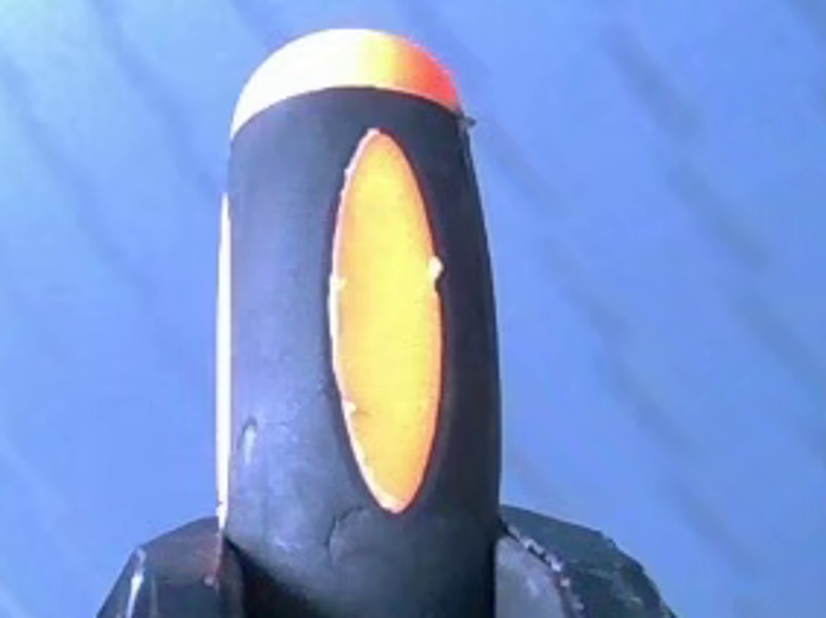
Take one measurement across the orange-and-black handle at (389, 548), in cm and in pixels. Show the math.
Real span ≈ 2.1 cm
Endpoints: (234, 548), (491, 548)
Apparent span = 491 - 234 = 257 px
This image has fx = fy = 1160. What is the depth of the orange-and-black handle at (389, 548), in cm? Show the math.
Depth = focal length · real span / apparent span = 1160 · 2.1 / 257 = 9.5 cm
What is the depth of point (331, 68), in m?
0.096
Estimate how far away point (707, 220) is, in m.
0.195
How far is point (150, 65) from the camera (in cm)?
22.3
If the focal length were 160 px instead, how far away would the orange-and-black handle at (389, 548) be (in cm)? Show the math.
Depth = focal length · real span / apparent span = 160 · 2.1 / 257 = 1.3 cm
